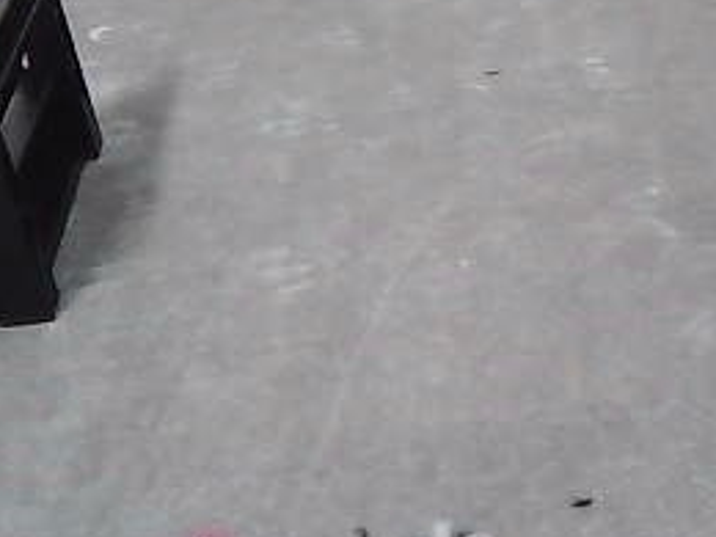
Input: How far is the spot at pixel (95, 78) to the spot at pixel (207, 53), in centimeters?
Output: 4.8 cm
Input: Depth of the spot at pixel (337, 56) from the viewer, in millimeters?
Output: 523 mm
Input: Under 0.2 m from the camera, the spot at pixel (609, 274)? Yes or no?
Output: No
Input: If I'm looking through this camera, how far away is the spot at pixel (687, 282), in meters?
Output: 0.354 m
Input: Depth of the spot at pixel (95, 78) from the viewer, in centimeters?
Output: 53.4 cm
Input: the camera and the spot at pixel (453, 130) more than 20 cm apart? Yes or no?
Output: Yes
